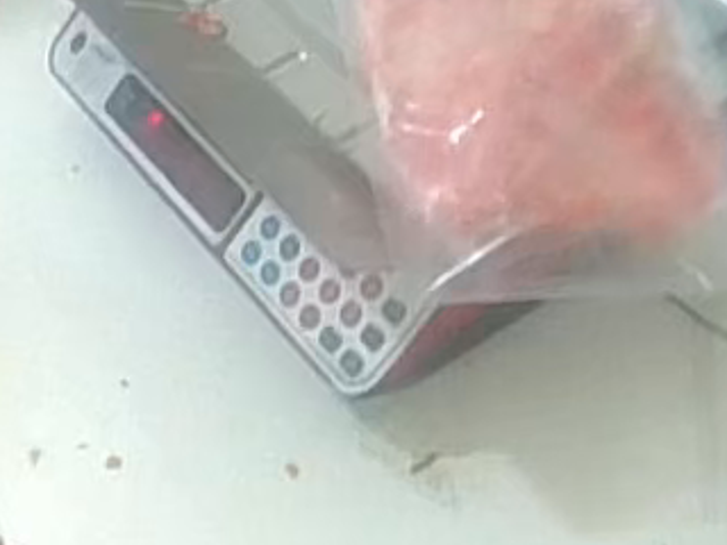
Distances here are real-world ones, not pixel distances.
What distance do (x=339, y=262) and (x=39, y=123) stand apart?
247mm

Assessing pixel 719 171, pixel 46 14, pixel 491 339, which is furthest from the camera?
pixel 46 14

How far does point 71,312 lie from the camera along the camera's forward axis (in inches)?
29.62

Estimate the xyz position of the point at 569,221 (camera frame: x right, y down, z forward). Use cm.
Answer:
(10.1, -2.5, 65.0)

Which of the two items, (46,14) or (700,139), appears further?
(46,14)

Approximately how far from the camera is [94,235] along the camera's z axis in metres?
0.778

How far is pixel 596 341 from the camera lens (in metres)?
0.730

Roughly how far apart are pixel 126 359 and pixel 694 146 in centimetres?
32.5

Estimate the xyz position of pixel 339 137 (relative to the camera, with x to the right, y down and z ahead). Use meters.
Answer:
(-0.013, -0.071, 0.694)

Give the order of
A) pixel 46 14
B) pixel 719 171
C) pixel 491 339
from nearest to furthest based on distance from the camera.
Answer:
pixel 719 171
pixel 491 339
pixel 46 14

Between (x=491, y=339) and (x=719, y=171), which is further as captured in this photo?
(x=491, y=339)

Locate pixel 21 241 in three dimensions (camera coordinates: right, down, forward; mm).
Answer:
(-206, -19, 789)

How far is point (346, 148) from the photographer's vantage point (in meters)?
0.691

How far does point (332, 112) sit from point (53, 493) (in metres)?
0.251

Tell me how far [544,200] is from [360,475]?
6.84 inches

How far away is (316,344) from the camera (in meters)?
0.696

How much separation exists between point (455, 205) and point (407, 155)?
0.120ft

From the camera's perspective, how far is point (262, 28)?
749 mm

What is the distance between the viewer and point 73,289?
76.1 cm

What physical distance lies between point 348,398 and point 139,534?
5.07 inches

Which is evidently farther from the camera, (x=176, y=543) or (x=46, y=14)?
(x=46, y=14)

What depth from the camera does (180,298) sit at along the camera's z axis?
0.742 metres

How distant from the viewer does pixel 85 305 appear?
753mm
